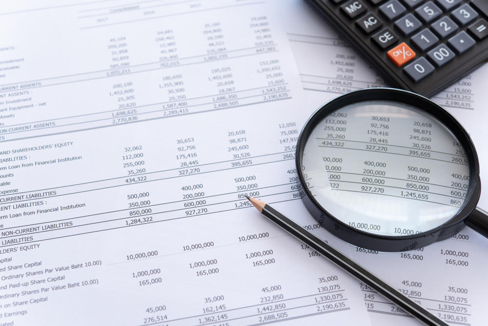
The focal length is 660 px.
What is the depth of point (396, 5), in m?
0.33
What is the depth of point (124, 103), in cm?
32.4
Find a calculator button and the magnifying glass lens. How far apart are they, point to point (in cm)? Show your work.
Calculator button: at (418, 69), depth ≈ 31.2 cm
Magnifying glass lens: at (385, 168), depth ≈ 29.1 cm
Difference in the image plane ≈ 5.1 cm
Depth difference = 31.2 - 29.1 = 2.1 cm
Distance = √(difference in the image plane² + depth difference²) = √(5.1² + 2.1²) = 5.5 cm
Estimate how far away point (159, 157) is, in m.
0.31
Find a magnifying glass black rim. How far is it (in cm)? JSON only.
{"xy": [392, 239], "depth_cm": 27.4}
